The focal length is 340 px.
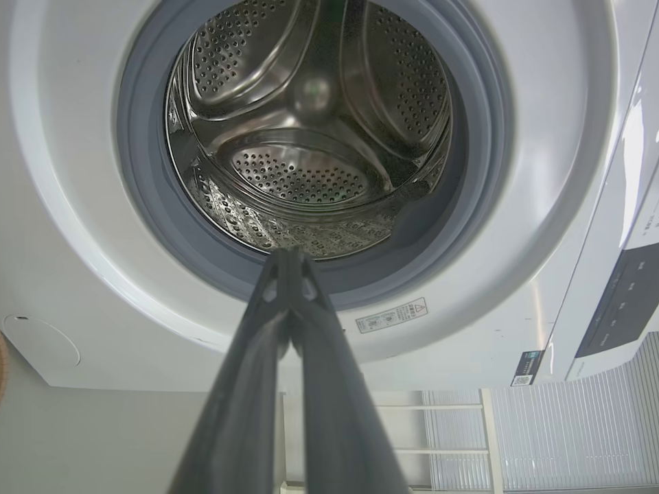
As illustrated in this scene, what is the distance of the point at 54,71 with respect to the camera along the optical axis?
0.843 feet

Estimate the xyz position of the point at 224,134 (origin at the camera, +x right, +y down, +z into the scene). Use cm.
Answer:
(-22.0, -23.4, 68.2)

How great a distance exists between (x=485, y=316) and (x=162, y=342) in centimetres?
38.4

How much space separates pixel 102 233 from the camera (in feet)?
1.14

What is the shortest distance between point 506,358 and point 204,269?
1.209ft

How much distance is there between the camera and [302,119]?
2.175 feet

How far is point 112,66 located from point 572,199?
409mm

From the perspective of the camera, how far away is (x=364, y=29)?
566mm

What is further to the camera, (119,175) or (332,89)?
(332,89)

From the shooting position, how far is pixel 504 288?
0.37m

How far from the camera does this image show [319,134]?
0.68 meters

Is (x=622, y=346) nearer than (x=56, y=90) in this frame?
No

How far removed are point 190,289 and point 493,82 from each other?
1.199 ft

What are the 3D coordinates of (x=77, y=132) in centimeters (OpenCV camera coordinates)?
(-23.4, -10.7, 28.8)

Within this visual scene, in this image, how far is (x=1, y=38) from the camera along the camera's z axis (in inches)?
8.87

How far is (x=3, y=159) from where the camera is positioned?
0.921ft

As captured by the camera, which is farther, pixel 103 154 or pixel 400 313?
pixel 400 313

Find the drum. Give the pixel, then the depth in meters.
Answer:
(305, 138), 0.684 meters
